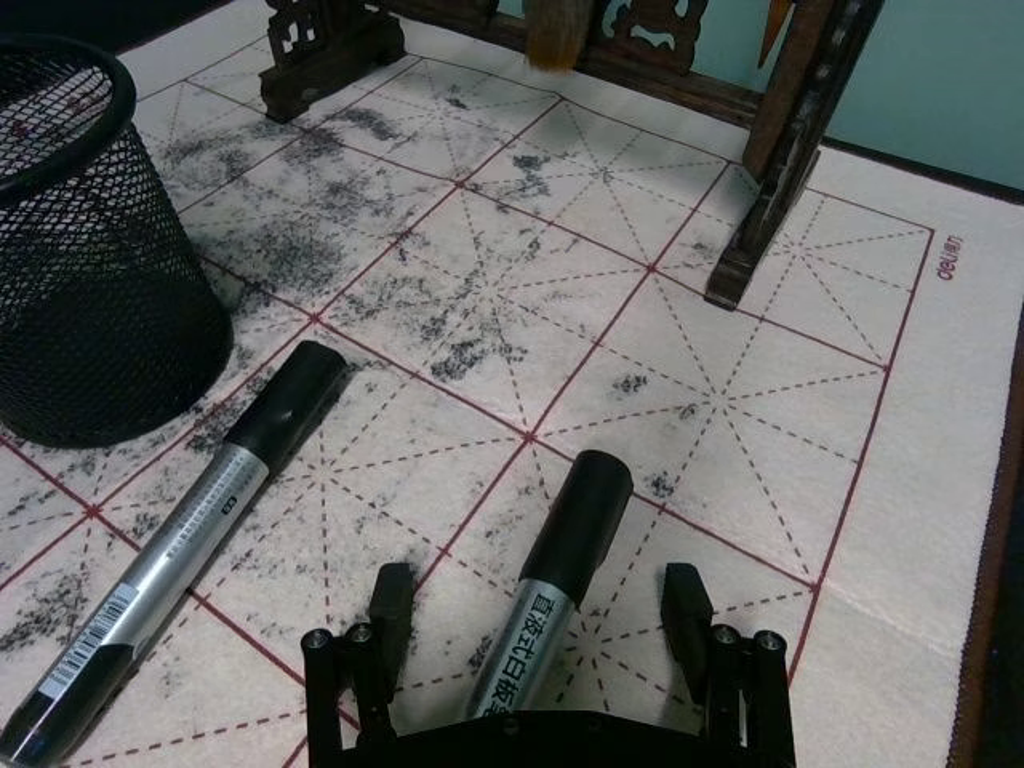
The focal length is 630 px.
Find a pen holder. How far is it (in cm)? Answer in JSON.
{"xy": [90, 240], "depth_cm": 16.5}
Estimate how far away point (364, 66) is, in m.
0.360
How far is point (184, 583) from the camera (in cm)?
17.6
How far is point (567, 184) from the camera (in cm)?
30.0
